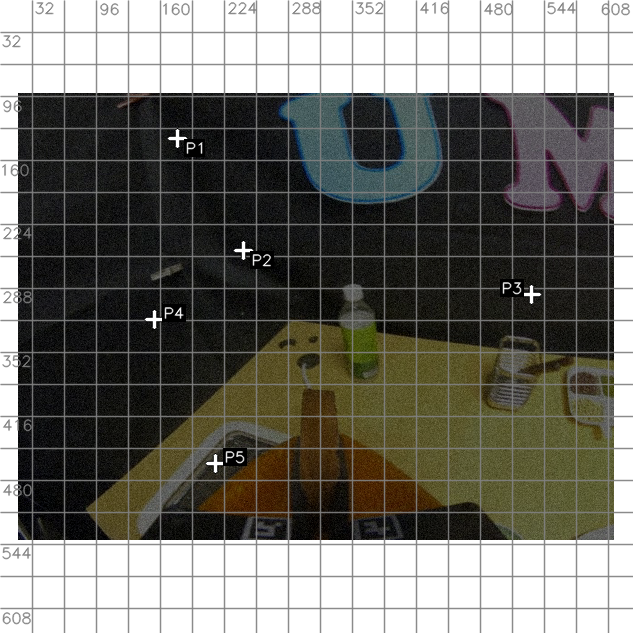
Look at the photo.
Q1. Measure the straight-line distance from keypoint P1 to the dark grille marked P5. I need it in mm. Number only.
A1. 898

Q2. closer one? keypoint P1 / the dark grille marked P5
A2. dark grille marked P5

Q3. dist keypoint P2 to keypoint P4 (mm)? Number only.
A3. 351

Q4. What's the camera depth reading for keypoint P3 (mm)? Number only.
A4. 509

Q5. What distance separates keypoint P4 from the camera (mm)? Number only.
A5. 780

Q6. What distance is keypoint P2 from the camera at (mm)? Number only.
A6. 800

